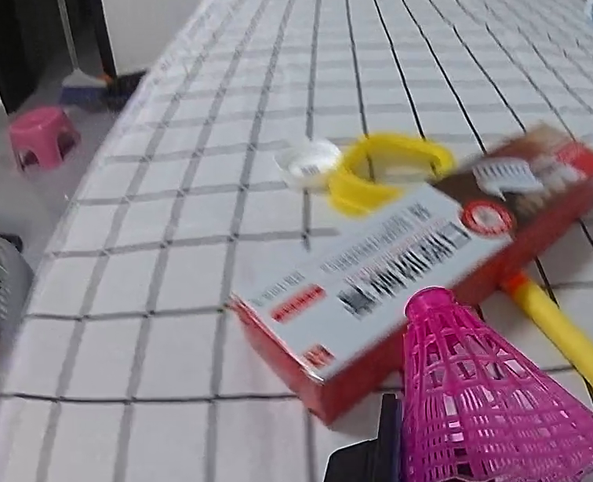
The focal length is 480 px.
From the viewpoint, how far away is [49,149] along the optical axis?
6.011 ft

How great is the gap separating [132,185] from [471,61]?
0.319m

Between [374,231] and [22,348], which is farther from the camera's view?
[22,348]

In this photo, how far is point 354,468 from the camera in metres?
0.088

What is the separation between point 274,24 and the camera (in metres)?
0.537

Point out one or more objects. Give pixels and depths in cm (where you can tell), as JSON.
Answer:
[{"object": "yellow plastic ring", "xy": [383, 170]}, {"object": "yellow foam dart", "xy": [564, 334], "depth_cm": 17.3}, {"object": "white cap", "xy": [309, 162], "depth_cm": 30.1}, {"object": "pink stool", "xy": [41, 138], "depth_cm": 179.7}, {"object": "pink plastic shuttlecock", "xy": [477, 398], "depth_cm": 10.5}]

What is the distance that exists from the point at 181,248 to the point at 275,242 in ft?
0.169

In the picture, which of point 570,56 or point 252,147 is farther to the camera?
point 570,56

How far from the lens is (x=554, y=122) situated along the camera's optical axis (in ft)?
1.055

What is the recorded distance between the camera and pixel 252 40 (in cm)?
49.9

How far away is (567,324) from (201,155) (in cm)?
24.9

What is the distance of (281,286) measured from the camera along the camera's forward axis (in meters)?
0.178

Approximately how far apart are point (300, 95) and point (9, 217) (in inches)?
68.04

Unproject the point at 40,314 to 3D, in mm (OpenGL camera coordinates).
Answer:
(-140, -34, -231)

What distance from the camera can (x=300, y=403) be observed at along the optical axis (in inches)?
7.04

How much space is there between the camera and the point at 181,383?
0.192 metres

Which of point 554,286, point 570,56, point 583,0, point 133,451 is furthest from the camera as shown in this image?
point 583,0

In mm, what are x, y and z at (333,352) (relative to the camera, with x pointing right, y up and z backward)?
(12, -36, -154)
